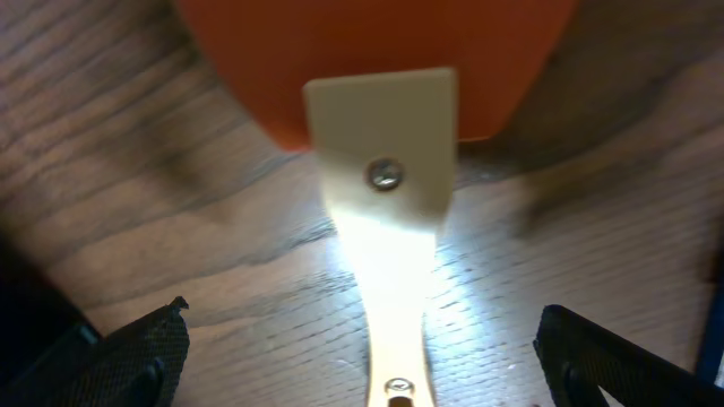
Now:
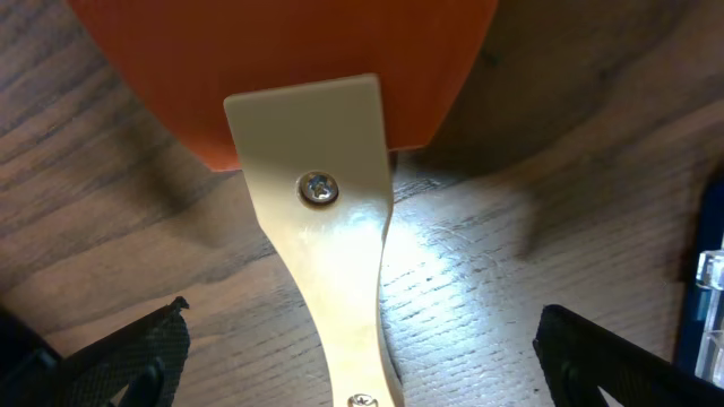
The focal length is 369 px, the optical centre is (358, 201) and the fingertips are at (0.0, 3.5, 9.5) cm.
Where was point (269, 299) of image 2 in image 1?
[312, 282]
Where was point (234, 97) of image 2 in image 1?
[316, 82]
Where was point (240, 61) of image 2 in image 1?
[322, 50]
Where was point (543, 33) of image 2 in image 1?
[603, 38]
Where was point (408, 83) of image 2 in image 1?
[480, 78]
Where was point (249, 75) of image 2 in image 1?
[329, 63]
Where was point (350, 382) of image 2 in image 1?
[389, 366]
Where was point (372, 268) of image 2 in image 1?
[427, 256]
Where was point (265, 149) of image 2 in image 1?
[339, 133]
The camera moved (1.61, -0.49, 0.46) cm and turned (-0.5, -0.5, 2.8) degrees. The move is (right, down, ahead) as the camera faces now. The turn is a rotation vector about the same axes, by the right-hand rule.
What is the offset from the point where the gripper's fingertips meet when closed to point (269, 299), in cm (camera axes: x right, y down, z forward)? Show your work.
In image 1: (312, 282)
Lens distortion: small
Corrected for the turn = (312, 282) rotated by (0.5, 0.5, -2.8) degrees = (319, 281)
Parallax in x = 319 − 269 = 50 px
Pixels from centre = 319 − 358 = -39 px
Depth = (focal length × move right − pixels from centre × move ahead) ÷ parallax = (369 × 1.61 − (-39) × 0.46) ÷ 50 = (594.09 − (-17.94)) ÷ 50 = 612.03 ÷ 50 = 12.2 cm
Right of the camera = (x − centre x) × depth ÷ focal length = (269 − 358) × 12.2 ÷ 369 = -2.9 cm
Down from the camera = (y − centre y) × depth ÷ focal length = (299 − 201) × 12.2 ÷ 369 = 3.2 cm
Offset = (right, down, depth) − fingertips = (-2.9, 3.2, 12.2) − (0.0, 3.5, 9.5) = (-2.9, -0.3, 2.7) cm
Between the fingers? no
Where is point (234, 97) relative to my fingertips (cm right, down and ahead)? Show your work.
In image 1: (316, 82)
Lens distortion: small
Corrected for the turn = (316, 82) rotated by (0.5, 0.5, -2.8) degrees = (313, 81)
Parallax in x = 313 − 234 = 79 px
Pixels from centre = 313 − 358 = -45 px
Depth = (focal length × move right − pixels from centre × move ahead) ÷ parallax = (369 × 1.61 − (-45) × 0.46) ÷ 79 = (594.09 − (-20.7)) ÷ 79 = 614.79 ÷ 79 = 7.8 cm
Right of the camera = (x − centre x) × depth ÷ focal length = (234 − 358) × 7.8 ÷ 369 = -2.6 cm
Down from the camera = (y − centre y) × depth ÷ focal length = (97 − 201) × 7.8 ÷ 369 = -2.2 cm
Offset = (right, down, depth) − fingertips = (-2.6, -2.2, 7.8) − (0.0, 3.5, 9.5) = (-2.6, -5.7, -1.7) cm
Between the fingers? no
